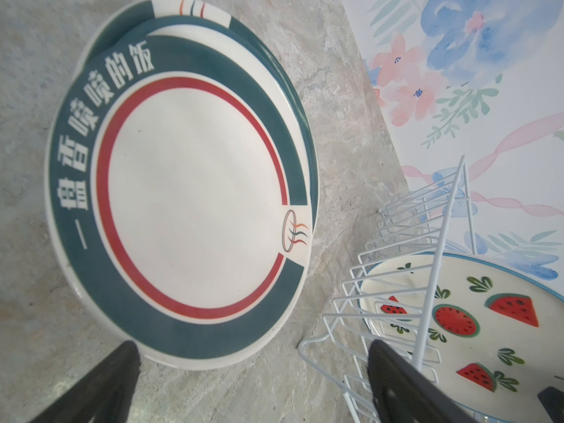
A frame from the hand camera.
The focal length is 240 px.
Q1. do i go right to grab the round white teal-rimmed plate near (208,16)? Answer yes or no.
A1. no

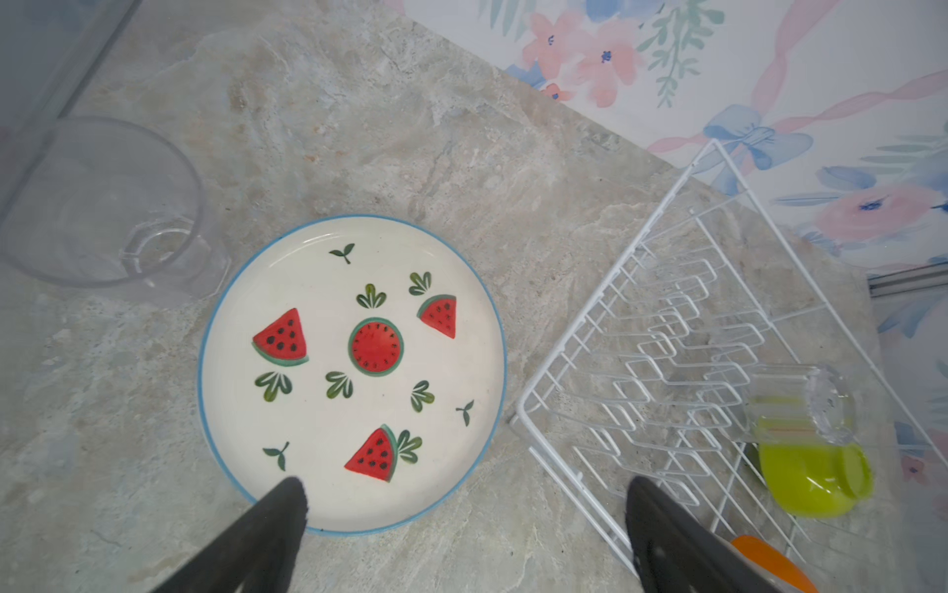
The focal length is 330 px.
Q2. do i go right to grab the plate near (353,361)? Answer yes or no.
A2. no

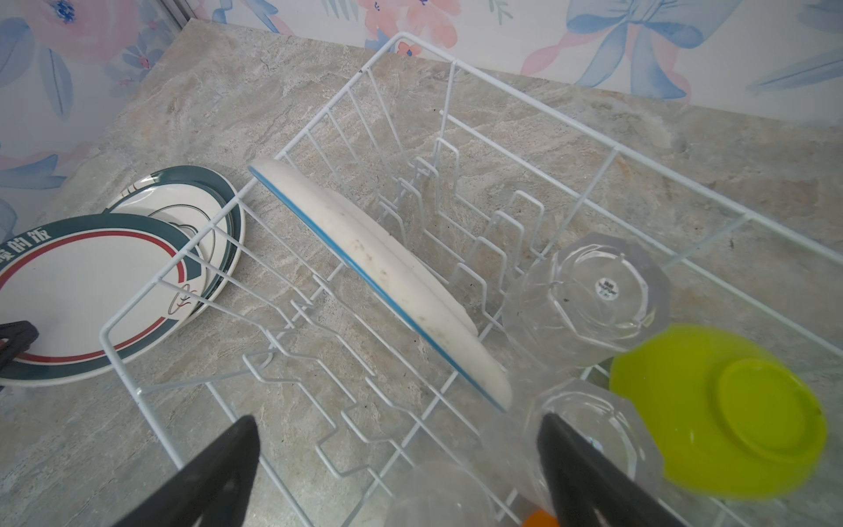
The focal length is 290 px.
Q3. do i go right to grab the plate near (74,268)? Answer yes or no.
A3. no

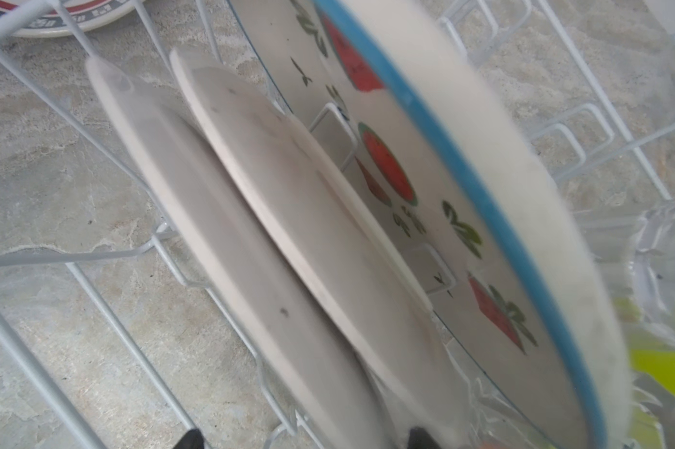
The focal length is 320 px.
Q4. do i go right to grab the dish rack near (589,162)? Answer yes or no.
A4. yes

